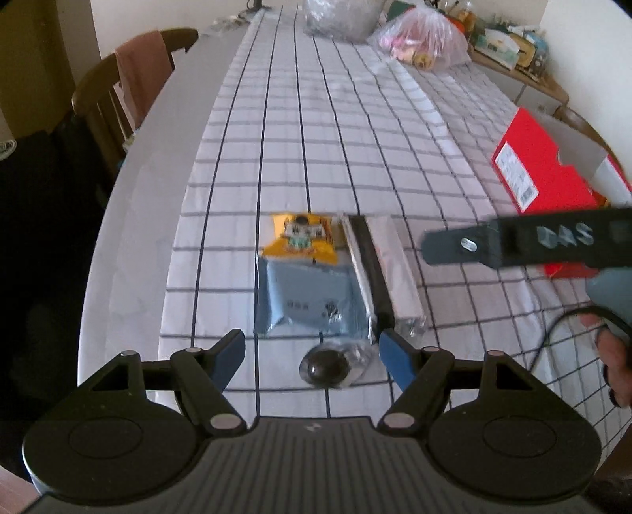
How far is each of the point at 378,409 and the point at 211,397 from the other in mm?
154

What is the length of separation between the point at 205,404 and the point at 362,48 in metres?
0.744

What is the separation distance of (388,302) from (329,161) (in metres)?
0.178

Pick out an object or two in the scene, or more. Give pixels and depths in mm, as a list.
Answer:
- white grid cloth [316,131]: 340 mm
- red box [541,174]: 267 mm
- round dark snack [325,369]: 179 mm
- wooden chair [103,99]: 465 mm
- cluttered shelf [510,51]: 655 mm
- long table [130,222]: 244 mm

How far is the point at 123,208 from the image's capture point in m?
0.252

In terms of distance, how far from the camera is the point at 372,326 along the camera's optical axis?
0.651ft

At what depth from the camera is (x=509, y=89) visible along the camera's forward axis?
2.441ft

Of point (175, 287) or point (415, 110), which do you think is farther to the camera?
point (415, 110)

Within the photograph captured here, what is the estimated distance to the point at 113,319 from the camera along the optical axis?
195mm

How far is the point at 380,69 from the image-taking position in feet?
1.557

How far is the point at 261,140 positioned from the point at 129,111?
21.97 inches

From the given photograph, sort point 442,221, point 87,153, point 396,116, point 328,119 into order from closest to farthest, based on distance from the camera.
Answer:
point 442,221
point 328,119
point 396,116
point 87,153

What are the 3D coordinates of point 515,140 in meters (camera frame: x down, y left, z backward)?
(-0.166, -0.272, -0.304)

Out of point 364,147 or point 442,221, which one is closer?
point 442,221

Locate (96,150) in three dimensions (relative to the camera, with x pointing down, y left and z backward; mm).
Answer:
(-246, 468, -479)

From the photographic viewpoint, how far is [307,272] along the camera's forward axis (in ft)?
0.702

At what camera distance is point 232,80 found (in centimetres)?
39.9

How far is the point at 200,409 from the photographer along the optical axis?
0.201ft
